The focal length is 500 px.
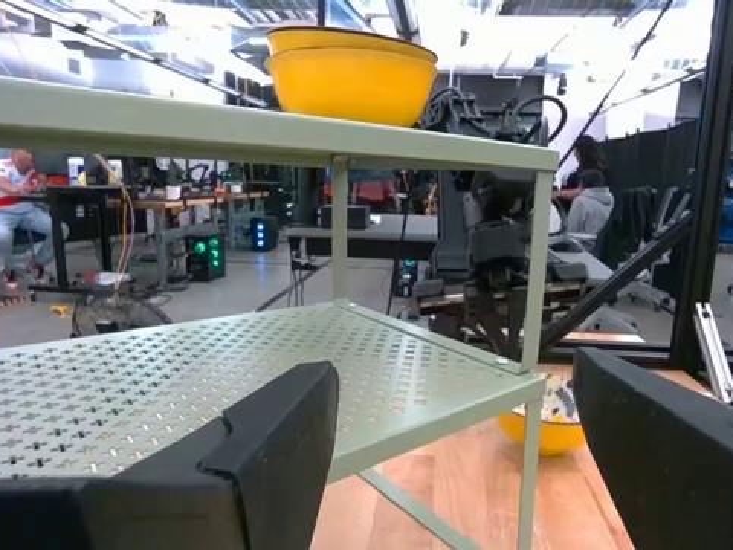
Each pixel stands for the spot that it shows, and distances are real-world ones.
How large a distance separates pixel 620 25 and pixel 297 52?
4408mm

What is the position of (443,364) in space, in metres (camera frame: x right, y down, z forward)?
(0.050, 0.057, 0.314)

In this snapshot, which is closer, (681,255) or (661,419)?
(661,419)

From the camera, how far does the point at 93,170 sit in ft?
12.714

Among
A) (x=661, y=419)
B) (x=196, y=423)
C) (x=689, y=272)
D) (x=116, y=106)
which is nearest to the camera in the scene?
(x=661, y=419)

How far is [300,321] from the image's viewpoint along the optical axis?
39.3 centimetres

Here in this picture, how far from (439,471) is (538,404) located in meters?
0.185

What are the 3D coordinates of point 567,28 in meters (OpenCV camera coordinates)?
(1.615, -1.981, 3.846)

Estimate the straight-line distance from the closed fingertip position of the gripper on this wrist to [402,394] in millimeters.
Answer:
172

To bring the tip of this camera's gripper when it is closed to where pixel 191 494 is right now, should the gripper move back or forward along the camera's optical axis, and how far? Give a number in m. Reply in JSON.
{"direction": "back", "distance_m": 0.057}

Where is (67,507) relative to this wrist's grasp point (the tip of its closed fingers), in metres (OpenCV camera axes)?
(-0.041, -0.003, -0.071)

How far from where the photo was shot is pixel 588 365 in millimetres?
94

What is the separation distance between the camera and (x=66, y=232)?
3.880 m

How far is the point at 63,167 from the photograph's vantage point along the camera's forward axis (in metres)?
3.862

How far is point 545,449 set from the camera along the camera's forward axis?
1.492 feet

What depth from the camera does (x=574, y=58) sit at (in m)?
3.933

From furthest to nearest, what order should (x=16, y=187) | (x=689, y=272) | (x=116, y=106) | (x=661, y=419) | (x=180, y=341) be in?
(x=16, y=187) → (x=689, y=272) → (x=180, y=341) → (x=116, y=106) → (x=661, y=419)

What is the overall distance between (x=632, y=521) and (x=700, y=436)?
2.8cm

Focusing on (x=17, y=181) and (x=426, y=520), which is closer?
(x=426, y=520)

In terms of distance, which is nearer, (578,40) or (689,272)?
(689,272)

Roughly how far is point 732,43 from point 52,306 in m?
4.359

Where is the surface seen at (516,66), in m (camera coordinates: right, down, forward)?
(1.253, -1.731, 4.019)

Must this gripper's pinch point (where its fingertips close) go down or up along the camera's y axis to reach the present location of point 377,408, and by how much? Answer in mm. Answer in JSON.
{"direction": "down", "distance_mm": 50}

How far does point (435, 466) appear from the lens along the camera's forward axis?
1.473ft

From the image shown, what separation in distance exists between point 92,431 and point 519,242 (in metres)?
0.413

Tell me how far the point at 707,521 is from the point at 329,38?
0.999 ft

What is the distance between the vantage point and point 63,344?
0.321 meters
